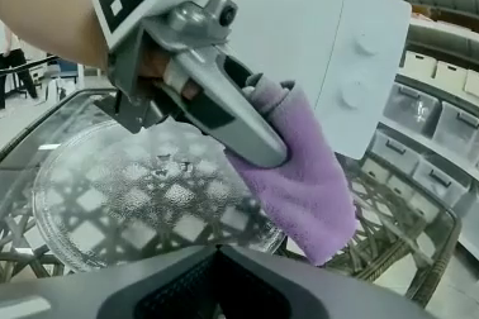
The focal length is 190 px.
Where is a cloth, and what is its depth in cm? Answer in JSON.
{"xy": [306, 196], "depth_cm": 12.4}
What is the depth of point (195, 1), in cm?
11.5
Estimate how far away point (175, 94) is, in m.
0.126
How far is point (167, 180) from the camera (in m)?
0.202
